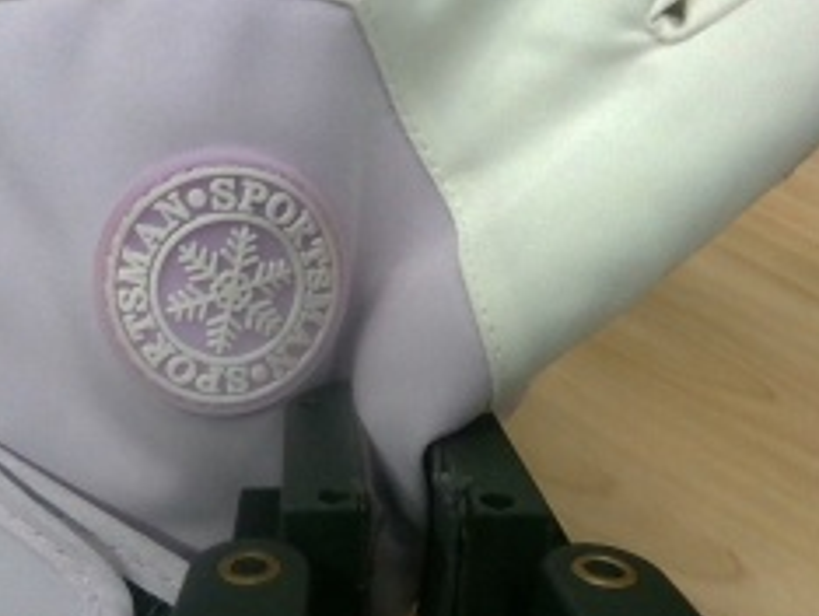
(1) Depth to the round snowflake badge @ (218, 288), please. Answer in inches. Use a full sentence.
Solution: In this image, the depth of the round snowflake badge @ (218, 288) is roughly 3.8 inches.
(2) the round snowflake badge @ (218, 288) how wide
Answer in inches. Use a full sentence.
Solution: The round snowflake badge @ (218, 288) is approximately 1.2 inches in width.
